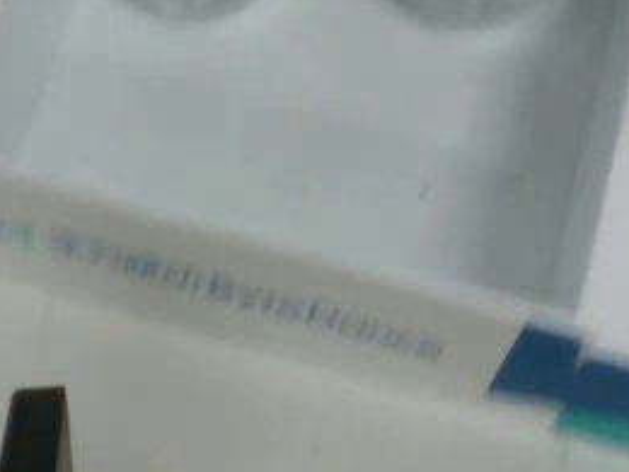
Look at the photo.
range to the spot at pixel (576, 122): 53 centimetres
range to the box seen at (221, 274): 45 centimetres
range to the spot at pixel (417, 311): 43 centimetres
range to the spot at pixel (543, 202): 52 centimetres
